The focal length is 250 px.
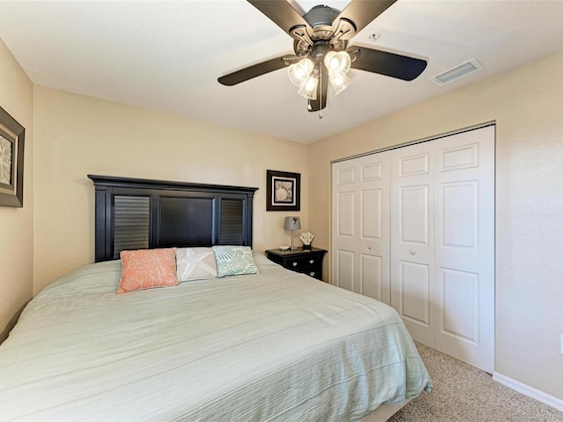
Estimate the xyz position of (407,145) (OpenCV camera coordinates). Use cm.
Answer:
(131, -68, 257)

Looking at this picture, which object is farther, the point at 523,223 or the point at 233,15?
the point at 523,223

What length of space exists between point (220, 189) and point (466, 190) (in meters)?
2.46

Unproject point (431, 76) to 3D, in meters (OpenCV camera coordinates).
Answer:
(1.19, -1.06, 1.95)

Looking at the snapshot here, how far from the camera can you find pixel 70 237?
2.35 m

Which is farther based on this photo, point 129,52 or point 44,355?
point 129,52

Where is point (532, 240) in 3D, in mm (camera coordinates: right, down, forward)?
(1790, 213, 1730)

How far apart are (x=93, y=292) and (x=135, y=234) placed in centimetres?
72

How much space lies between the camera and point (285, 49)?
5.53 feet

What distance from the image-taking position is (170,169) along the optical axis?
2804mm

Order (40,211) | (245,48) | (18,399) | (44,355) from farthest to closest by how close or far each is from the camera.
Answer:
(40,211) > (245,48) > (44,355) > (18,399)

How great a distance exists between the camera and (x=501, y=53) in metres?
1.64

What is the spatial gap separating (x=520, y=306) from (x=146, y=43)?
315 cm

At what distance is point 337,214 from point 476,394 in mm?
2167

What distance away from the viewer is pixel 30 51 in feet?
5.77

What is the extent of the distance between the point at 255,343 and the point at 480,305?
6.51 feet

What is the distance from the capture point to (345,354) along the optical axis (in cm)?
126

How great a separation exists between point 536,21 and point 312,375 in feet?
7.30

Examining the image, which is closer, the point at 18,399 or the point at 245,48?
the point at 18,399

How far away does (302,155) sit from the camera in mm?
3826

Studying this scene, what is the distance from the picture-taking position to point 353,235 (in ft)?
10.4

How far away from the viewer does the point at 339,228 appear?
3381 mm

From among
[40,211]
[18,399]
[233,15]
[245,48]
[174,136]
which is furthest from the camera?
[174,136]
